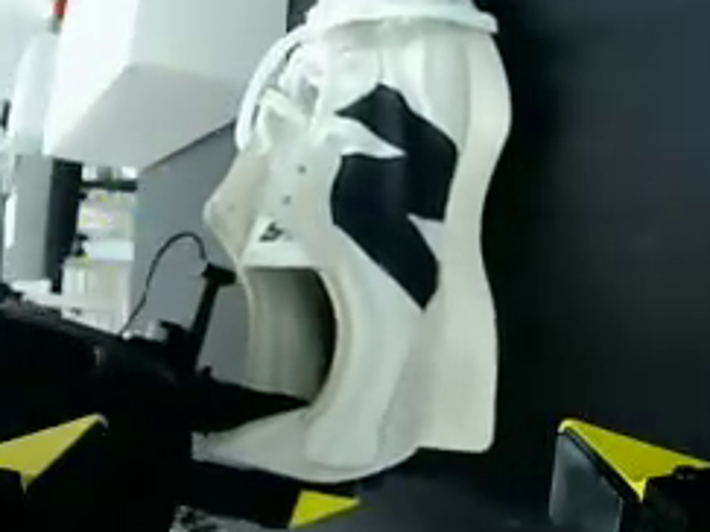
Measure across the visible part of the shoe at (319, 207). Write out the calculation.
Physical size ≈ 12.6 cm
Opposite edges: (209, 202), (480, 216)
Size in pixels = √((480 − 209)² + (216 − 202)²) = 271 px
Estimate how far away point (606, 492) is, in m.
0.084
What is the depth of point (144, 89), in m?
0.497
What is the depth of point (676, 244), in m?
0.238
